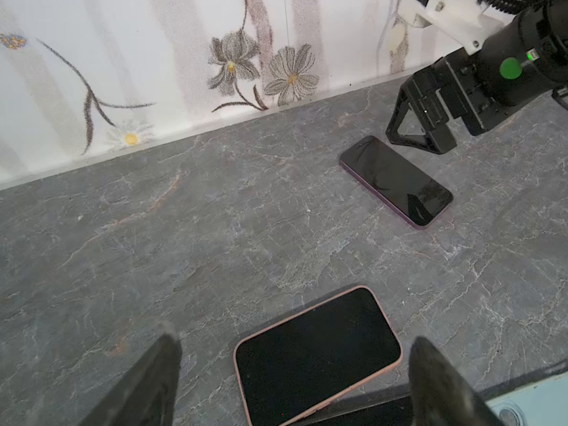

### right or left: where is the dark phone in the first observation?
right

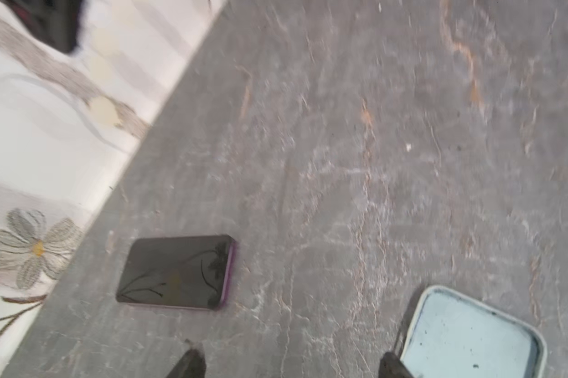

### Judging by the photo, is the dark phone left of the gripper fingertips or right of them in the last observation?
left

